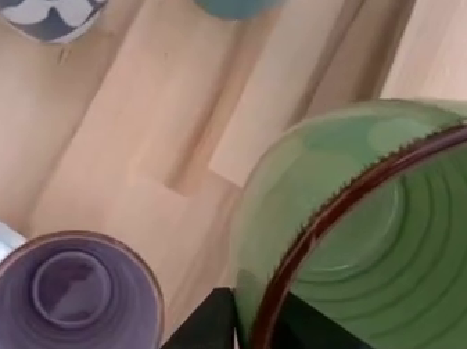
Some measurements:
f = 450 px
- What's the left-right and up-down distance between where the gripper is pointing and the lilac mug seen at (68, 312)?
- left 0.108 m, down 0.104 m
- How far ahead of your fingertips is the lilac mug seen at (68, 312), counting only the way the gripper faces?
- 0.166 m
